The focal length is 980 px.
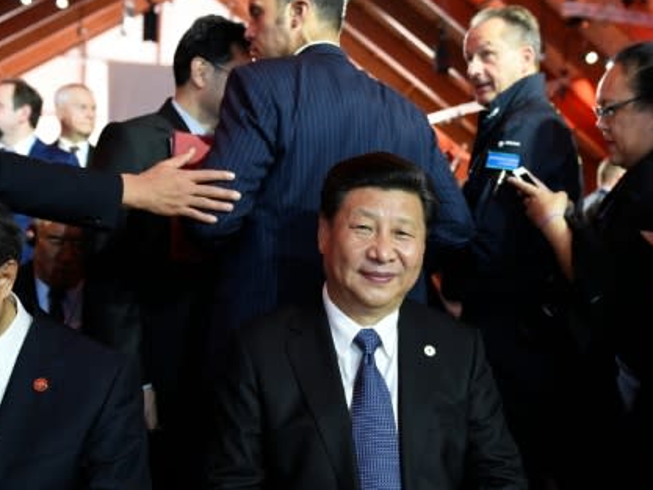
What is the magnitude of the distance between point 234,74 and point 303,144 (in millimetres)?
245

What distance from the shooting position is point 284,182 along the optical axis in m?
2.38

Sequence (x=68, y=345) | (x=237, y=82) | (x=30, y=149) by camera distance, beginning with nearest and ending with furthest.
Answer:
(x=68, y=345) < (x=237, y=82) < (x=30, y=149)

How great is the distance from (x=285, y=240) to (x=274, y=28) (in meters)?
0.58

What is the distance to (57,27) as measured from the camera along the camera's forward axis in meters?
17.3

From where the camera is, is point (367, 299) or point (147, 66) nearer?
point (367, 299)

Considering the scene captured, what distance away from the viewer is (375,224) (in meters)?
2.04

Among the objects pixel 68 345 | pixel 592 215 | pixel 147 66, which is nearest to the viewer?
pixel 68 345

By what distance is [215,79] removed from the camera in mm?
2971

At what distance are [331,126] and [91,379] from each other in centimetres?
93

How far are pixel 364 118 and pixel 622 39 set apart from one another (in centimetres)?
980

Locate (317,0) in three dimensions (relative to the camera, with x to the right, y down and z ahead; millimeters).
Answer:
(-25, -630, 2533)

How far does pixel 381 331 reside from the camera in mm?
2066

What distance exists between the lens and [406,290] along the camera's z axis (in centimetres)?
204

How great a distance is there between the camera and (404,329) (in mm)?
2073

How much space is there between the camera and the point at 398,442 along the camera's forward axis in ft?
6.38

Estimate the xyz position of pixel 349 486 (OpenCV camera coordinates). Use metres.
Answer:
(0.05, 0.47, 1.88)

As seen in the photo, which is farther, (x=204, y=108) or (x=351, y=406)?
(x=204, y=108)

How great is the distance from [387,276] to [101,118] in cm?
1548

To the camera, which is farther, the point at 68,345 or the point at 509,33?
the point at 509,33

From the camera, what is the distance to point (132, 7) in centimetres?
1592

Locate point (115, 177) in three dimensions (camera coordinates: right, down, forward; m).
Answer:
(-0.46, -0.15, 2.14)

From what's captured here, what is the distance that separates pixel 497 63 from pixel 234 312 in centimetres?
114
